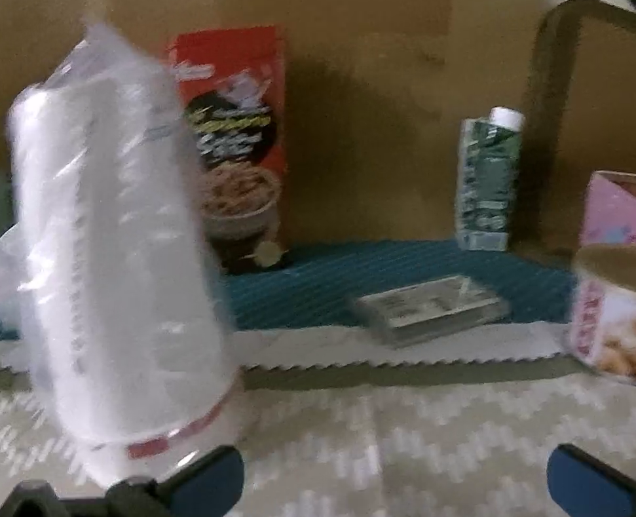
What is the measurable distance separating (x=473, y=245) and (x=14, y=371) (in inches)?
14.58

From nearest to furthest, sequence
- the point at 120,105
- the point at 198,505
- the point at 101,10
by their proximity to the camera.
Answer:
the point at 198,505, the point at 120,105, the point at 101,10

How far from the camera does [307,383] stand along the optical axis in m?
0.232

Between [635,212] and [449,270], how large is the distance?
15.1 cm

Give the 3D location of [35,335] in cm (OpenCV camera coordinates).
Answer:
(-10.5, 2.3, 15.5)

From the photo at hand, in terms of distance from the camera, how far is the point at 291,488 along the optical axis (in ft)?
0.559

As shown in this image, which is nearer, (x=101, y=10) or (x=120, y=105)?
(x=120, y=105)

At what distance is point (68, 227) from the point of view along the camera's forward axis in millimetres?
141

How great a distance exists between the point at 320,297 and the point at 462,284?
0.093 m

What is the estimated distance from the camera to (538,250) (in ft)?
1.316

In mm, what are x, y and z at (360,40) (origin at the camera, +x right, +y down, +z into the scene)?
(31, -199, 413)

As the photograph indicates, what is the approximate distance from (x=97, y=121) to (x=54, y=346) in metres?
0.077

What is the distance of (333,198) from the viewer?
1.531 ft

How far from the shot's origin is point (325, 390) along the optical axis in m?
0.225

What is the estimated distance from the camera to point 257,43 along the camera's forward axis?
0.319 m

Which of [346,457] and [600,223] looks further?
[600,223]

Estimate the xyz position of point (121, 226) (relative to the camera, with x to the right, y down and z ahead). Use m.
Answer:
(-0.063, -0.012, 0.146)

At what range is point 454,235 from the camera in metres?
0.476

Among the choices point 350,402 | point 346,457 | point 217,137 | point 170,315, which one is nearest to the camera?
point 170,315

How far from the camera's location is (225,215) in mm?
356

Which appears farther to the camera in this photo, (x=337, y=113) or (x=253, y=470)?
(x=337, y=113)

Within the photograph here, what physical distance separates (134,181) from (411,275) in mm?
247

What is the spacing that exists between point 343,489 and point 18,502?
125 millimetres
